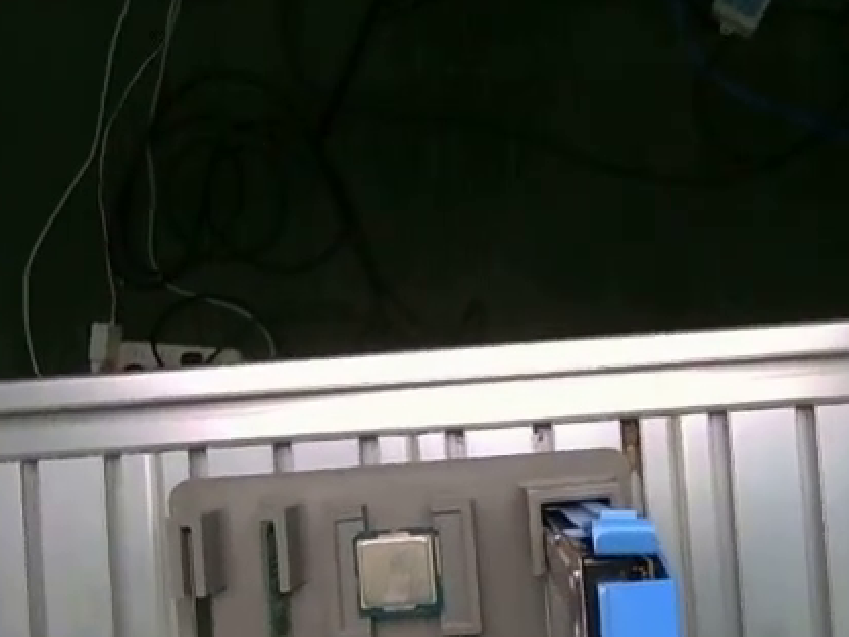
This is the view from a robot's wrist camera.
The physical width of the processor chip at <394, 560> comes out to 34 millimetres.
